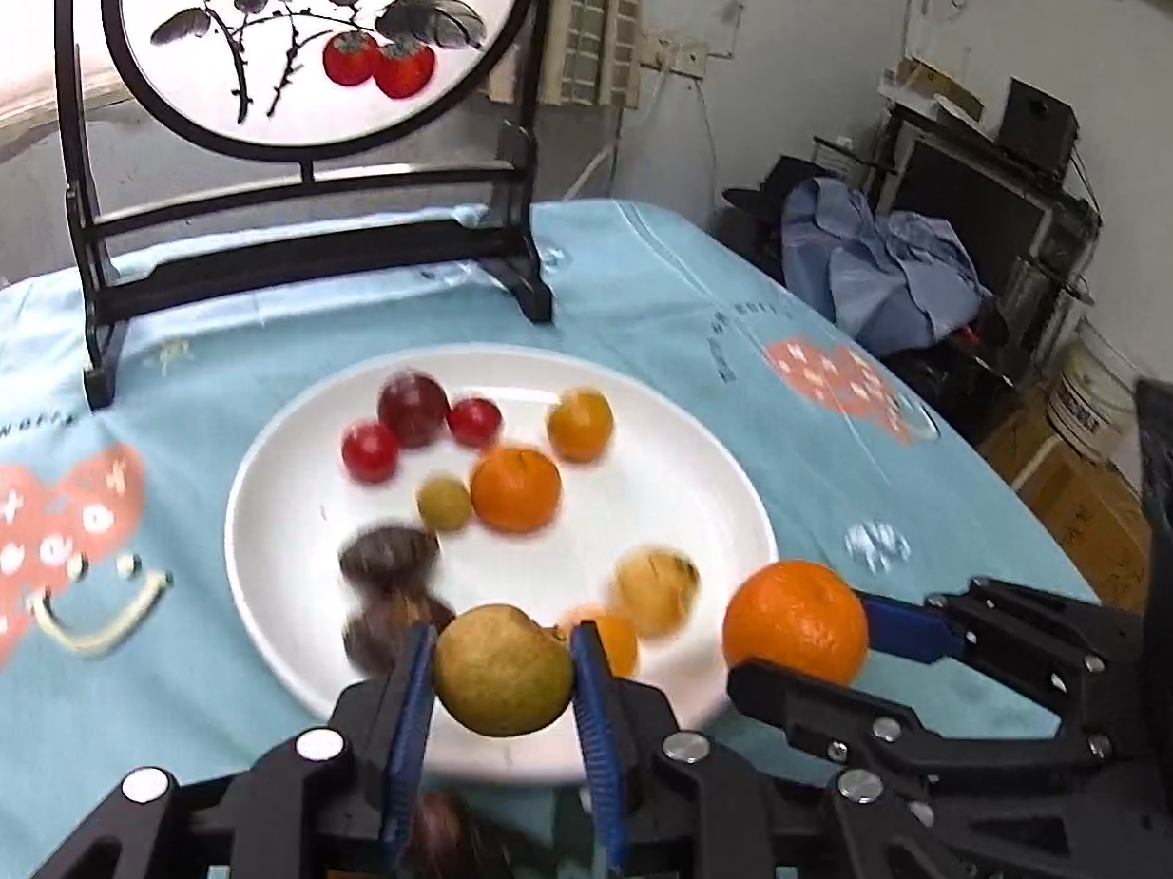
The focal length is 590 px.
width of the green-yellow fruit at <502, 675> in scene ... 27mm
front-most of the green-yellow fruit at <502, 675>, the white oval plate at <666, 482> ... the green-yellow fruit
